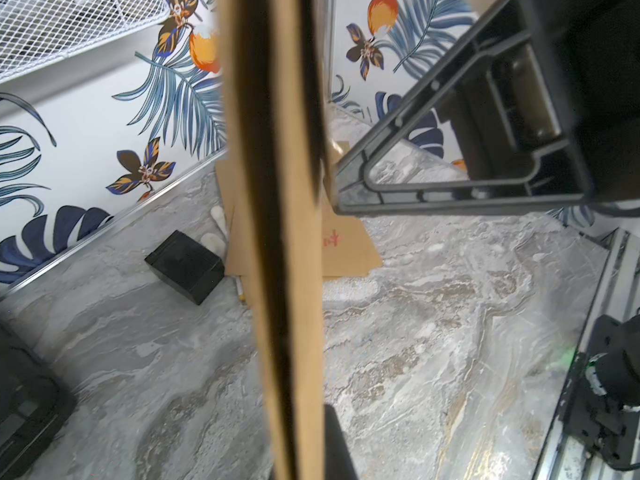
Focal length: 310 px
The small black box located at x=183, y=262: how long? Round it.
Approximately 11 cm.
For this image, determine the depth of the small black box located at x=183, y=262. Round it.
Approximately 49 cm.
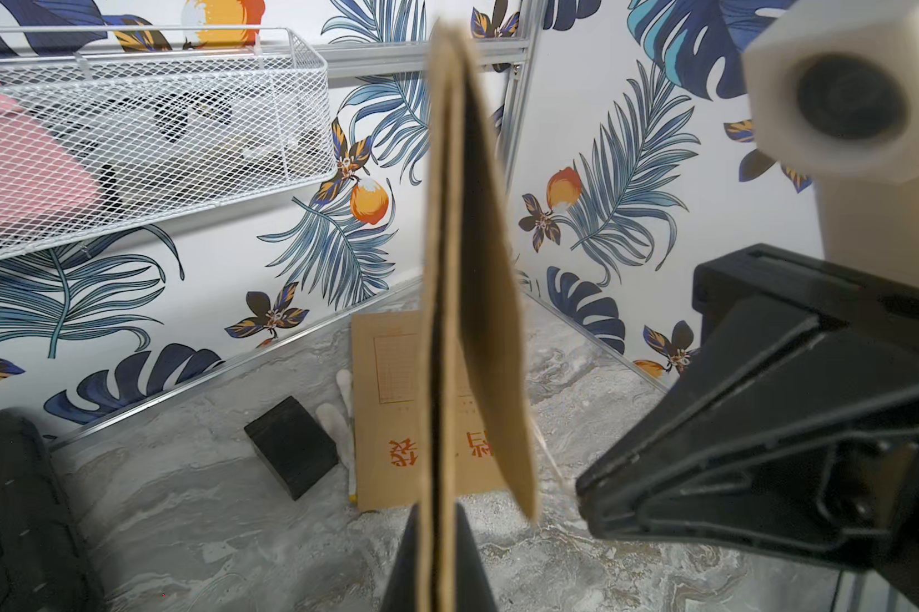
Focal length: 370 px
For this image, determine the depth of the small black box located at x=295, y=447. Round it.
Approximately 46 cm.
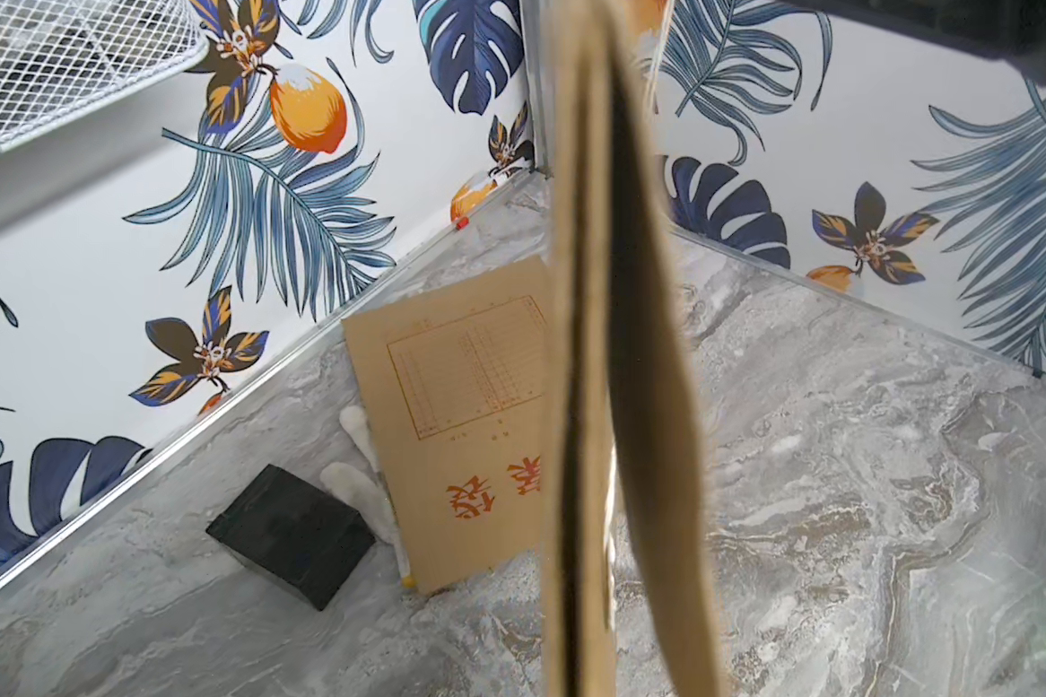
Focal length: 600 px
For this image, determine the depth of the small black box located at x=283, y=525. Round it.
Approximately 47 cm.
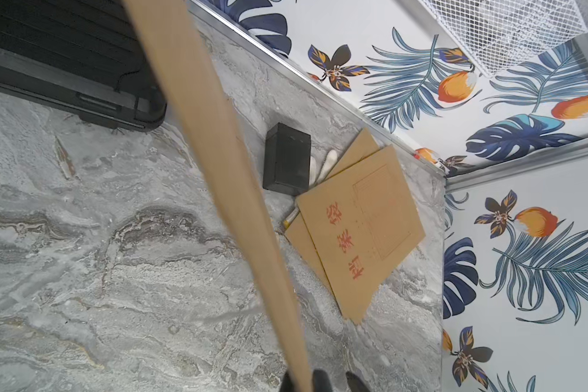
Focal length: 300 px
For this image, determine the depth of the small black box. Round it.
Approximately 52 cm.
